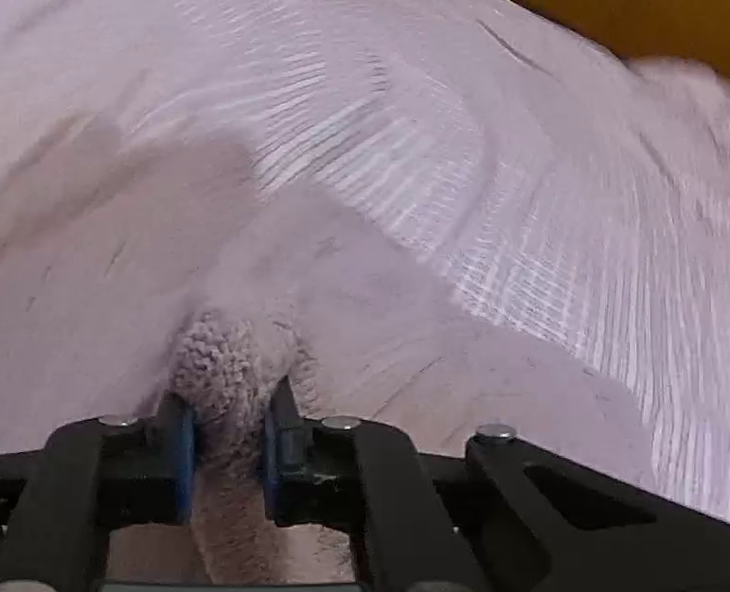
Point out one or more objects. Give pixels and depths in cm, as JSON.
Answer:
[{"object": "sheet", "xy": [424, 85], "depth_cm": 58.3}, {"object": "garment", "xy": [235, 368], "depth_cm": 12.5}]

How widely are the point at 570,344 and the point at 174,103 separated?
0.255m

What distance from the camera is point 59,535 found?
65 mm

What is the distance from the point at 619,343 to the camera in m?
0.404

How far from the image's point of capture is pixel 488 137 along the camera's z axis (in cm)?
56.1

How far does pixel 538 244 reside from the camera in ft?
1.477

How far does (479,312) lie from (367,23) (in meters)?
0.406

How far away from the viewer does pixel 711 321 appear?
0.502 metres

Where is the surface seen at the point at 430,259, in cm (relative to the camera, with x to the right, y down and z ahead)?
(3.5, -1.9, 37.2)

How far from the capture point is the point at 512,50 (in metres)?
0.874

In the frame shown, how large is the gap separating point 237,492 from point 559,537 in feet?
0.239

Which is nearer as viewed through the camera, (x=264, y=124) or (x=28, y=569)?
(x=28, y=569)

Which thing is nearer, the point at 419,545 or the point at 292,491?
the point at 419,545

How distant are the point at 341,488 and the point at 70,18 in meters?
0.398

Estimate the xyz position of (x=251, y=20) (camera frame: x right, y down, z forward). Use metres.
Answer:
(-0.085, -0.216, 0.520)

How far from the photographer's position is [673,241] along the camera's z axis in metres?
0.597

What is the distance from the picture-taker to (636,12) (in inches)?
84.97

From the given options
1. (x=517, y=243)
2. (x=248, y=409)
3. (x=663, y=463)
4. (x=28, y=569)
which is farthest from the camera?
(x=517, y=243)
